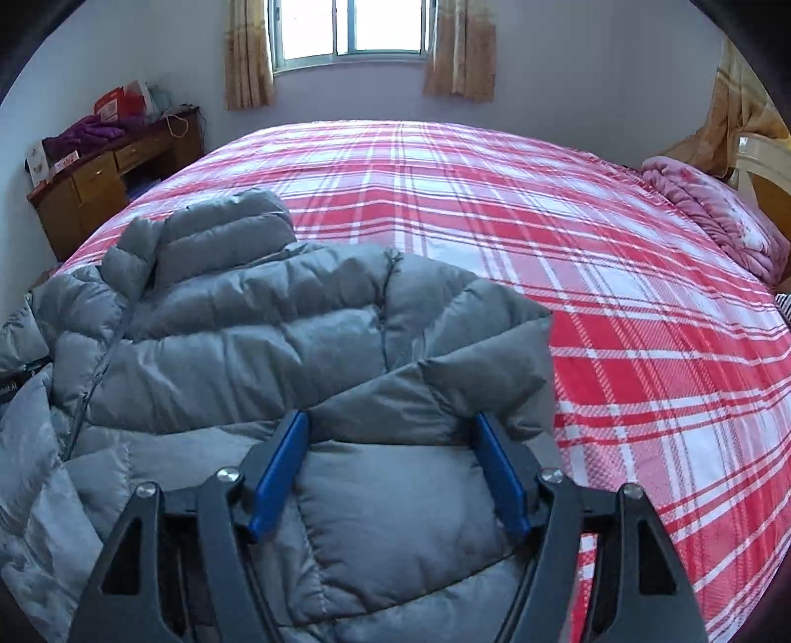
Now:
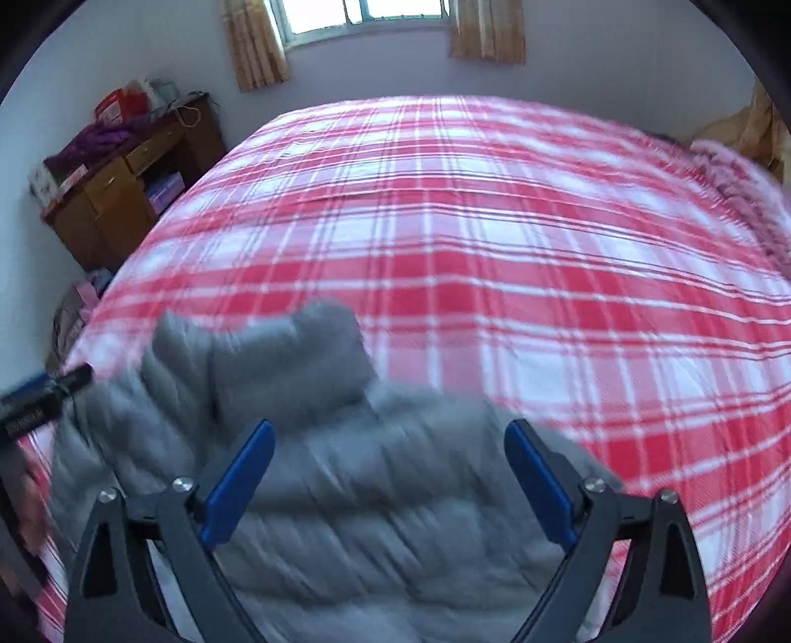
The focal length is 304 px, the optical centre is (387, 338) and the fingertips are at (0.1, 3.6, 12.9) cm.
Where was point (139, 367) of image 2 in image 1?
[98, 264]
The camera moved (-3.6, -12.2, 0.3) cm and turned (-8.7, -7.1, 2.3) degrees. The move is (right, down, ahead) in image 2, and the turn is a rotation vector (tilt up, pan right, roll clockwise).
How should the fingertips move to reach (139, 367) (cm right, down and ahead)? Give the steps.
Match in image 1: (98, 264)
Lens distortion: too large to triangulate
Depth ≈ 20.6 cm
Right of the camera ≈ -22.5 cm
Down from the camera ≈ 2.7 cm
From the fingertips = (right, down, depth) − fingertips = (-22.5, 2.7, 20.6) − (0.1, 3.6, 12.9) = (-22.6, -0.9, 7.7) cm
If I closed now, would that point be between the fingertips? no
